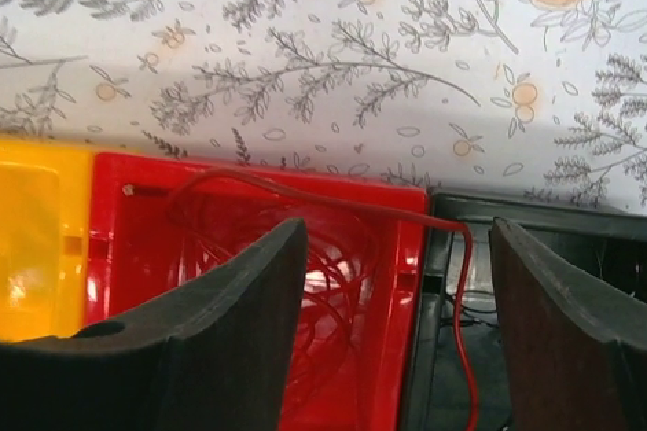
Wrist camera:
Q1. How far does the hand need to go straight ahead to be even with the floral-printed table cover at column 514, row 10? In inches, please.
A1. 6.0 in

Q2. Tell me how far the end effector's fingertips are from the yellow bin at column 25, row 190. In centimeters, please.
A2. 21.3 cm

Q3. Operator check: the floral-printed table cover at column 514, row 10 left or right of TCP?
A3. right

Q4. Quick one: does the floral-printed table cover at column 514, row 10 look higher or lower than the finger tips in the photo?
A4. higher

